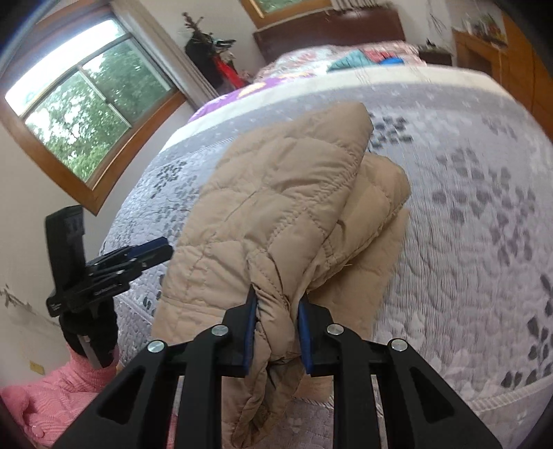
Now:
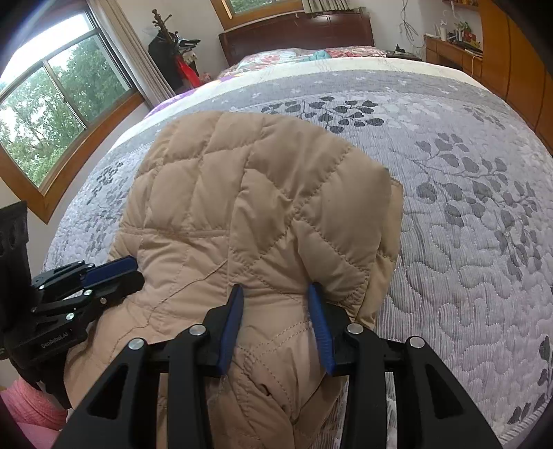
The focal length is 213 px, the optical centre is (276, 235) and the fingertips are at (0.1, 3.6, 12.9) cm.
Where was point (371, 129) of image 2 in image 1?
[402, 146]
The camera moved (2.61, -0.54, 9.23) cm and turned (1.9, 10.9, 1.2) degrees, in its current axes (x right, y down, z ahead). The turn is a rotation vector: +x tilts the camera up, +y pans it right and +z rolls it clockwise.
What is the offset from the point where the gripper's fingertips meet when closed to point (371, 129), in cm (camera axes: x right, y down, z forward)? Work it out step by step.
Match in image 1: (402, 146)
Lens distortion: too large to triangulate
Depth by eye ~ 22.4 cm
Right of the camera ~ 11.9 cm
Down from the camera ~ -13.4 cm
Offset = (right, down, depth) - fingertips = (11.9, -13.4, 22.4) - (0.1, 3.6, 12.9) = (11.8, -17.0, 9.5) cm
Would closing now pinch that exact spot? no
